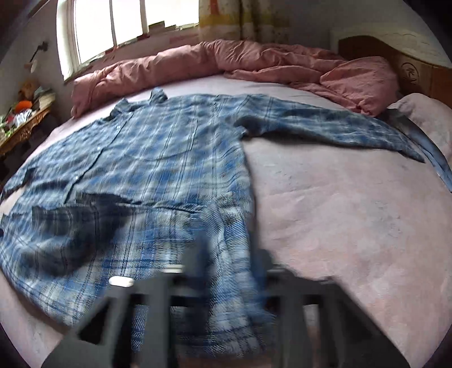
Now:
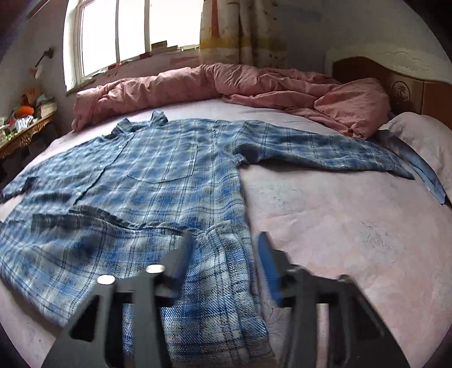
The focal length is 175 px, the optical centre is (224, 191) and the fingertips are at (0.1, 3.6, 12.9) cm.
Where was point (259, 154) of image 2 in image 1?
[262, 126]
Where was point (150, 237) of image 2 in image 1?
[148, 213]
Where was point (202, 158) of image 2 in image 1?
[202, 131]
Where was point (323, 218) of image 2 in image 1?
[332, 196]
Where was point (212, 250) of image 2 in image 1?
[212, 227]
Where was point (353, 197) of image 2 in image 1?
[363, 175]
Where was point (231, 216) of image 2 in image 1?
[235, 189]
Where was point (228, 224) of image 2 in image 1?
[228, 196]
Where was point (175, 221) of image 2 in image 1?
[173, 197]
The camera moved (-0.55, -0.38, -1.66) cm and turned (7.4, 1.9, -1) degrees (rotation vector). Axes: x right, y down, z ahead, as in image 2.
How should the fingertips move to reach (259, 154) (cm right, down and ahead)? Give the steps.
In image 1: (262, 126)
Lens distortion: small
Corrected for the turn = (262, 126) rotated by (-7.4, -1.9, 1) degrees = (256, 152)
Shift in x = 256 − 259 = -3 px, too small to triangulate
Estimated depth ≈ 28.0 cm
Right of the camera ≈ 5.8 cm
Down from the camera ≈ -6.1 cm
From the fingertips = (right, down, depth) − fingertips = (5.8, -6.1, 28.0) − (0.1, 3.6, 12.9) = (5.7, -9.7, 15.1) cm
Is that point where the fingertips would close? no
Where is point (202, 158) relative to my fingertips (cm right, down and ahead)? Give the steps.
In image 1: (202, 131)
Lens distortion: small
Corrected for the turn = (202, 131) rotated by (-7.4, -1.9, 1) degrees = (198, 155)
Shift in x = 198 − 202 = -4 px, too small to triangulate
Estimated depth ≈ 31.2 cm
Right of the camera = (x − centre x) × depth ÷ focal length = (202 − 224) × 31.2 ÷ 175 = -3.9 cm
Down from the camera = (y − centre y) × depth ÷ focal length = (158 − 191) × 31.2 ÷ 175 = -5.9 cm
From the fingertips = (right, down, depth) − fingertips = (-3.9, -5.9, 31.2) − (0.1, 3.6, 12.9) = (-4.0, -9.5, 18.3) cm
Is that point where the fingertips would close? no
